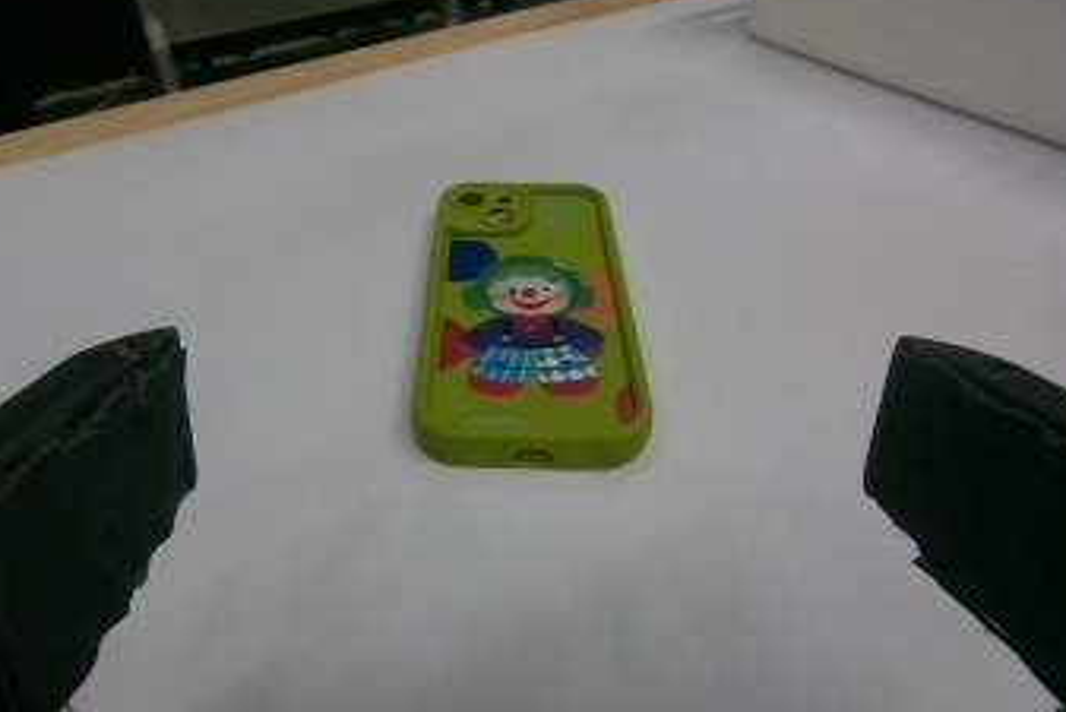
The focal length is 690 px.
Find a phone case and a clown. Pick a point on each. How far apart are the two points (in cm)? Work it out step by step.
Phone case: pixel (533, 400), depth ≈ 21.9 cm
Clown: pixel (533, 340), depth ≈ 24.0 cm
Gap in the image plane ≈ 1.9 cm
Depth gap = 24.0 - 21.9 = 2.1 cm
Straight-line distance = √(gap in the image plane² + depth gap²) = √(1.9² + 2.1²) = 2.8 cm
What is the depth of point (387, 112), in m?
0.402
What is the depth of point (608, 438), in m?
0.207
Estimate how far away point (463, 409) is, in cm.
21.7
